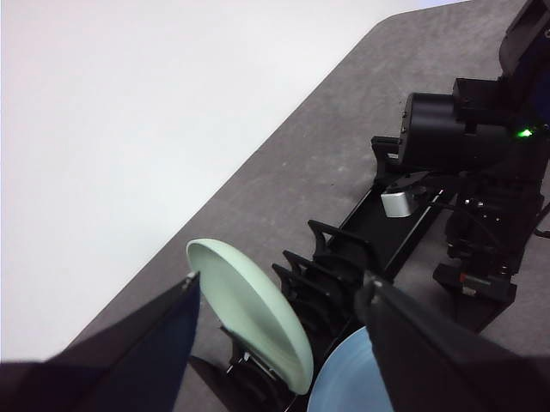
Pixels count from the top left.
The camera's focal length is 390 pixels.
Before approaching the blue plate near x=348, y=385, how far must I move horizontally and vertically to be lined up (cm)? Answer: right 7.3 / down 26.4
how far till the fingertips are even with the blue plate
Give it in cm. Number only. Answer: 21.9
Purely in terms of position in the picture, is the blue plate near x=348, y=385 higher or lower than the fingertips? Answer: lower
